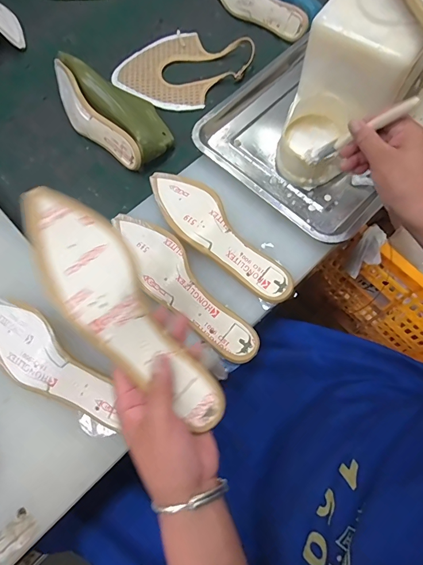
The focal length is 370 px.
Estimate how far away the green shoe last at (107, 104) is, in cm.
63.5
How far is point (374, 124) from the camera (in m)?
0.433
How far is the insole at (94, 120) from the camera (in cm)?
62.9
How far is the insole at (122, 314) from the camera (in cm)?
33.0
